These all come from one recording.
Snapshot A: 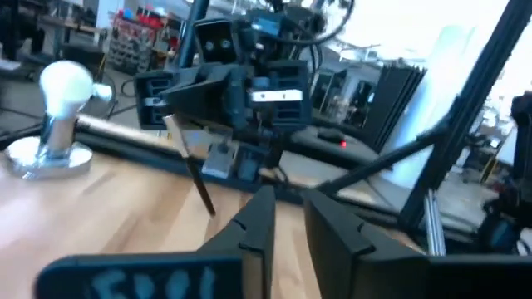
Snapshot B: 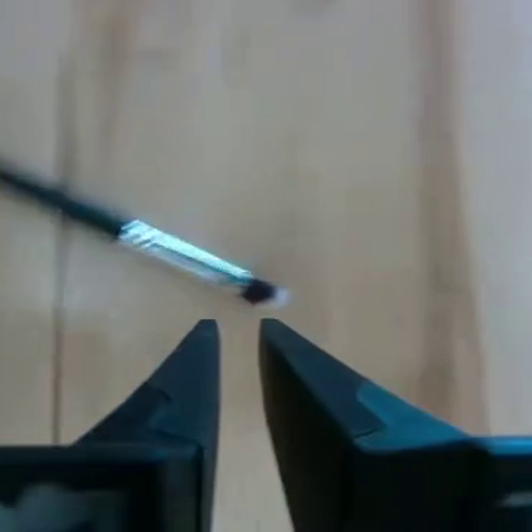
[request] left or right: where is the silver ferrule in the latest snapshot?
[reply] left
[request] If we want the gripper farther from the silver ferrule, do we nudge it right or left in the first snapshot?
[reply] right
